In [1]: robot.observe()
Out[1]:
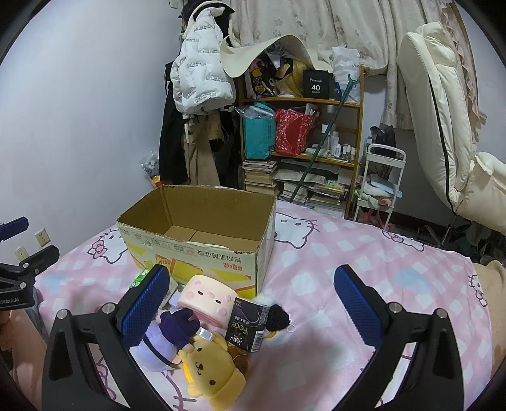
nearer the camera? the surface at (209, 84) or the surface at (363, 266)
When the surface at (209, 84) and the surface at (363, 266) are compared by distance to the camera, the closer is the surface at (363, 266).

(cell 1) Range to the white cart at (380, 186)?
The white cart at (380, 186) has a depth from the camera of 81.6 cm.

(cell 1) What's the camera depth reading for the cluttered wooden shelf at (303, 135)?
Relative to the camera, the cluttered wooden shelf at (303, 135) sits at a depth of 99.1 cm.

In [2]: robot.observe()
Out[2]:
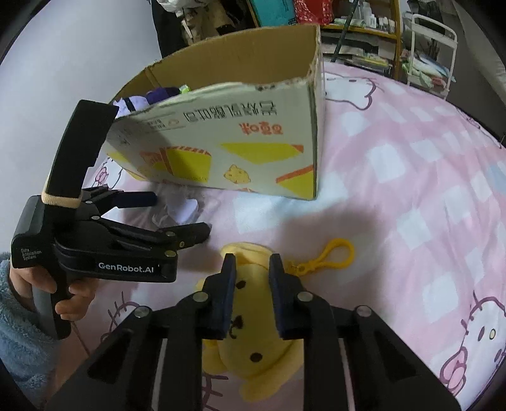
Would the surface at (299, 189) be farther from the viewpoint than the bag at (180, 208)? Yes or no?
no

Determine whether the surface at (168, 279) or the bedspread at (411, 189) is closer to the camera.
Looking at the surface at (168, 279) and the bedspread at (411, 189), the camera sits closer to the surface at (168, 279).

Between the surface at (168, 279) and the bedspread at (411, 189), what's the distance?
Measured point to point, the surface at (168, 279) and the bedspread at (411, 189) are 21.5 cm apart.

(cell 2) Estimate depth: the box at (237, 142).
From the lens, the box at (237, 142) is about 12.0 cm away.

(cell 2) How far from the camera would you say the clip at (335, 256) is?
Relative to the camera, the clip at (335, 256) sits at a depth of 13.9 cm.

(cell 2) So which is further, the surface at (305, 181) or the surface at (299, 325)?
Of the surface at (305, 181) and the surface at (299, 325), the one with the larger depth is the surface at (305, 181).

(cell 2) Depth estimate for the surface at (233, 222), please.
The surface at (233, 222) lies at roughly 17.7 cm from the camera.

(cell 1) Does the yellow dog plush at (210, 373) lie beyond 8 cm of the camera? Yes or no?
yes

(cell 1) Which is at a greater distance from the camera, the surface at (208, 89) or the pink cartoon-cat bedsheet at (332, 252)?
Between the surface at (208, 89) and the pink cartoon-cat bedsheet at (332, 252), the more distant from the lens is the surface at (208, 89).

